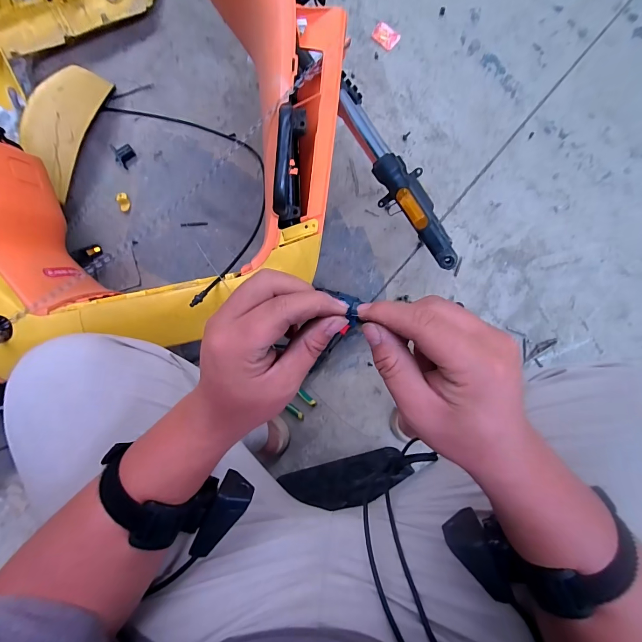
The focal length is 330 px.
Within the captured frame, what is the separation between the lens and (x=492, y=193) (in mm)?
817

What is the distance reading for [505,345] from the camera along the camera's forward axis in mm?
190

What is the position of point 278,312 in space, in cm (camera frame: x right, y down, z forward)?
(-2.6, -0.5, 20.0)

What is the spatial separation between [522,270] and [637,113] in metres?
0.499

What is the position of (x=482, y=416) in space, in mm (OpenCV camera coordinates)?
(89, 53, 181)

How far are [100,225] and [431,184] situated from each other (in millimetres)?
844

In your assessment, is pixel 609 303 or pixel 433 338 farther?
pixel 609 303

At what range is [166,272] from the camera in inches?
32.08

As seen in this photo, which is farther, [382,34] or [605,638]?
[382,34]

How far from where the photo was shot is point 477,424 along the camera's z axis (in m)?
0.183

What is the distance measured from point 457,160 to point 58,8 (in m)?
1.073

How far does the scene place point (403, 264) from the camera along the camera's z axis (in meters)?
0.805

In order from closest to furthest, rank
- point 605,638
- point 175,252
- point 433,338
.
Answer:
1. point 433,338
2. point 605,638
3. point 175,252

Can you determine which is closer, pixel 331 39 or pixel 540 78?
pixel 331 39

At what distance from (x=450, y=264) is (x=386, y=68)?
61.0 centimetres

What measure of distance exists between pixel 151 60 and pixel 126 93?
0.364 feet

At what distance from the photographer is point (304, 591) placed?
31.4 cm

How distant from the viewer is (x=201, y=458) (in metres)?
0.240

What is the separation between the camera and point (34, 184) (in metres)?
0.620

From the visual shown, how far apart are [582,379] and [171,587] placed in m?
0.457

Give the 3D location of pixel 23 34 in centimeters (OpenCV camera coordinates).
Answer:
(-74.3, -71.4, 81.6)

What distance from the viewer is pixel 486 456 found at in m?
0.197

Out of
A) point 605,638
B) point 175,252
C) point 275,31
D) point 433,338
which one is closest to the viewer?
point 433,338
